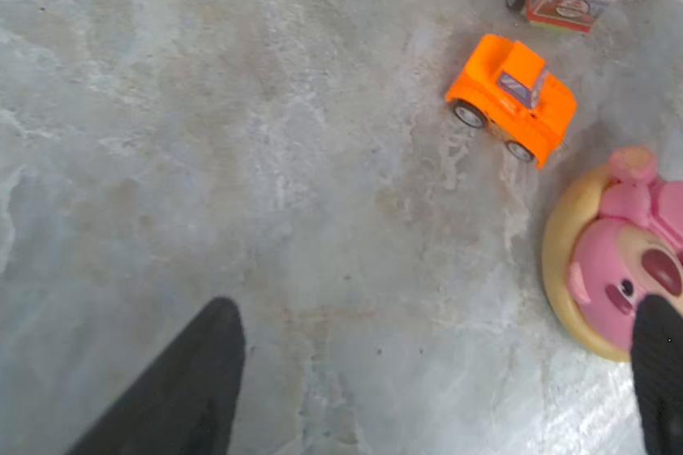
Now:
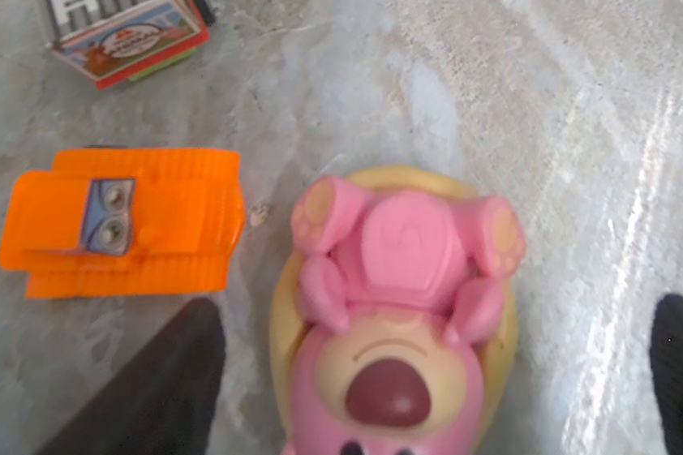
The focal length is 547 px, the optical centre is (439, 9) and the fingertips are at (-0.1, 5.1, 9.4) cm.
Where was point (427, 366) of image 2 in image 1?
[681, 270]
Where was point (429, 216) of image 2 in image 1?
out of view
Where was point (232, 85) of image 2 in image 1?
[569, 65]
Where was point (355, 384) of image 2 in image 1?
[646, 253]
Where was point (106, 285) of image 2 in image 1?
[501, 117]
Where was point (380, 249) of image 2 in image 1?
[669, 203]
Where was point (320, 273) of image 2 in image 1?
[636, 192]
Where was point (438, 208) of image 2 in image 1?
out of view
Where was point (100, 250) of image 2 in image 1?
[527, 98]
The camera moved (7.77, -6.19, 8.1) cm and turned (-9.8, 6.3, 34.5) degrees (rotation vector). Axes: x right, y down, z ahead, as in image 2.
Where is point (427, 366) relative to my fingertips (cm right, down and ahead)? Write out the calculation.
Same point in image 1: (681, 270)
Lens distortion: small
Corrected for the turn = (681, 270) rotated by (9.8, -6.3, -34.5) degrees = (676, 12)
Shift in y = 12 - 366 = -354 px
Pixels from centre = 12 - 9 = 3 px
Depth = (focal length * move down - pixels from centre * move ahead) / shift = (547 * (-6.19) - 3 * 8.1) / (-354) = (-3385.93 - 24.3) / (-354) = -3410.23 / (-354) = 9.6 cm
Right of the camera ≈ -0.2 cm
Down from the camera ≈ 5.9 cm
Offset = (right, down, depth) - fingertips = (-0.2, 5.9, 9.6) - (-0.1, 5.1, 9.4) = (-0.1, 0.8, 0.2) cm
Would closing now pinch that exact spot? yes
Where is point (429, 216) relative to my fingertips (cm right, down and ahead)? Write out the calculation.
Same point in image 1: out of view, so can't triangulate
Depth by eye ≈ 11.0 cm
Right of the camera ≈ -0.2 cm
Down from the camera ≈ 3.9 cm
Offset = (right, down, depth) - fingertips = (-0.2, 3.9, 11.0) - (-0.1, 5.1, 9.4) = (-0.1, -1.2, 1.6) cm
Would closing now pinch that exact spot? no
